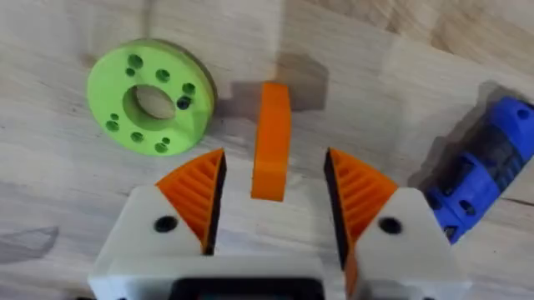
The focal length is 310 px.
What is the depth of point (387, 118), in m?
0.250
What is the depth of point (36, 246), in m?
0.335
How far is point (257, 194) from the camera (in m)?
0.179
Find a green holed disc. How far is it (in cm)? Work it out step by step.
Position in the image: (145, 63)
Edges: (107, 53), (196, 142)
Size in pixels = sqrt((196 - 107)^2 + (142 - 53)^2) = 126 px
Physical size ≈ 8.5 cm
Distance = focal length * physical size / size in pixels = 310 * 8.5 / 126 = 20.9 cm
